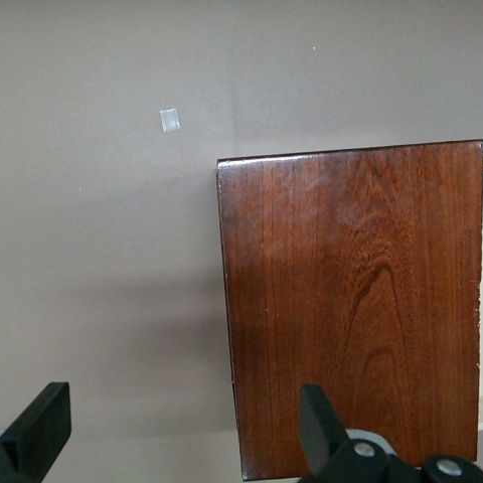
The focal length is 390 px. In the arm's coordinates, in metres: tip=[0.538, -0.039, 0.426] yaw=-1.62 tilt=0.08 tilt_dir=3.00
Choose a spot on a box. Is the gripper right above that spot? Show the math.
Box: pixel (353, 301)
Spot straight below the gripper: (205, 238)
Gap right in the picture ~ 0.151 m
Gap up in the picture ~ -0.036 m
Picture right, in the arm's axes = (cos(yaw), sin(yaw)) = (cos(-1.62), sin(-1.62)) = (-0.049, -0.999)
Picture up, in the arm's axes = (-sin(yaw), cos(yaw)) = (0.999, -0.049)
Move = gap right * picture right + gap up * picture up = 0.151 * (-0.049, -0.999) + (-0.036) * (0.999, -0.049) = (-0.043, -0.149) m
Target = tip + move = (0.538, -0.039) + (-0.043, -0.149) = (0.495, -0.188) m
Length of the move = sqrt((-0.043)**2 + (-0.149)**2) = 0.155 m
Lined up (within 0.02 m)? 0.155 >= 0.02, so no
